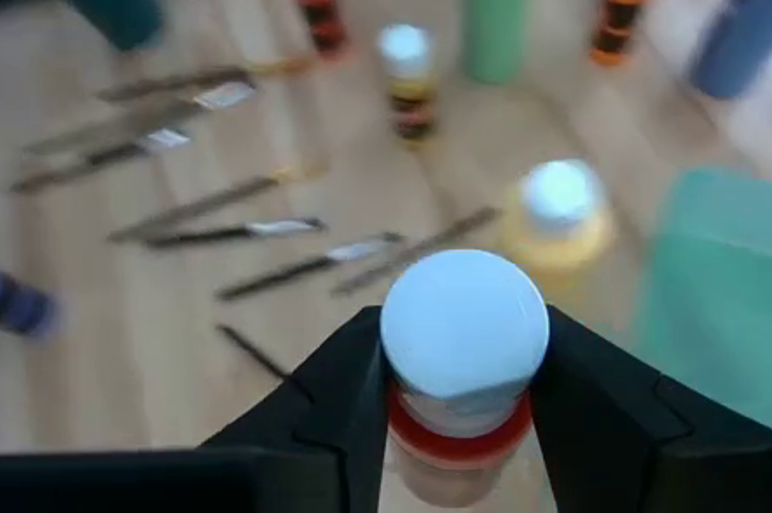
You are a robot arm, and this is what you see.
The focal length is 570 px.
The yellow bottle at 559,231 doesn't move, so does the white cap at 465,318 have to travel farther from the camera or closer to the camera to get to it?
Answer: Farther.
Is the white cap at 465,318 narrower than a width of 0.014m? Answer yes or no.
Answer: No.
